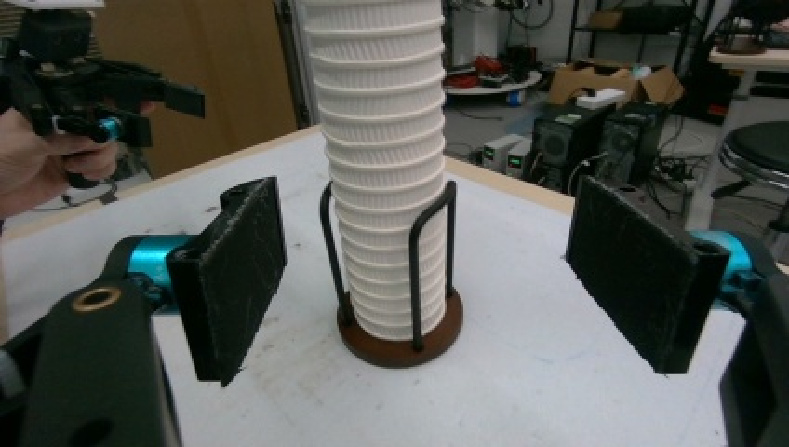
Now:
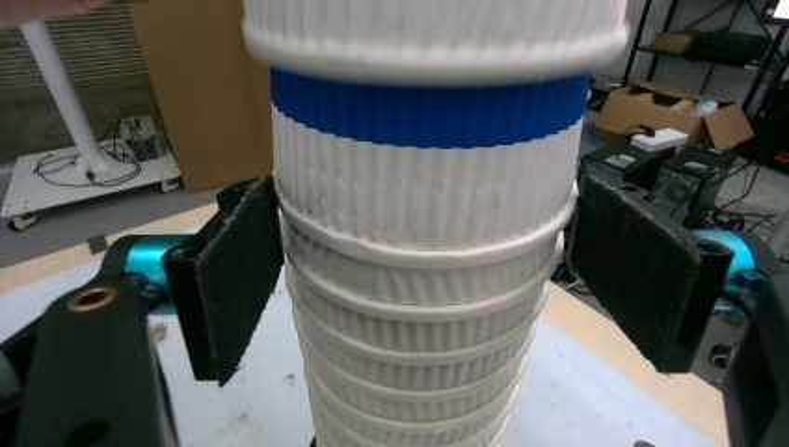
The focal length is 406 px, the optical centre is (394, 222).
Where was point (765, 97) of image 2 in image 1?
[691, 60]
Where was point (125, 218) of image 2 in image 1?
hidden
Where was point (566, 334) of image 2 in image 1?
[516, 197]
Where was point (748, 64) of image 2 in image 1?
[672, 30]
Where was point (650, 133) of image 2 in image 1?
[592, 93]
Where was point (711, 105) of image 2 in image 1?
[645, 69]
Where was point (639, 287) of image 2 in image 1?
on the gripper
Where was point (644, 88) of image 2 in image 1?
[586, 63]
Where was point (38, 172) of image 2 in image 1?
hidden
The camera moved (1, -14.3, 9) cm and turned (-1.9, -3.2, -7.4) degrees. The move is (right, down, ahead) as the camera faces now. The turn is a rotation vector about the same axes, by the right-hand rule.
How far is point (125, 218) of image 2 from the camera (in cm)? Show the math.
Match in image 1: hidden, so can't triangulate
Estimated depth ≈ 167.4 cm
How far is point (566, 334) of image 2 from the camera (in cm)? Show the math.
Match in image 1: (516, 197)
Lens distortion: small
With the camera's turn undone = (516, 197) rotated by (1.9, 3.2, 7.4) degrees = (545, 201)
Disparity in y = 201 - 334 = -133 px
Pixels from centre = 201 - 222 = -21 px
Depth = (focal length · move down - pixels from centre · move ahead) / disparity = (406 · (-14.3) - (-21) · 9) / (-133) = (-5805.8 - (-189)) / (-133) = -5616.8 / (-133) = 42.2 cm
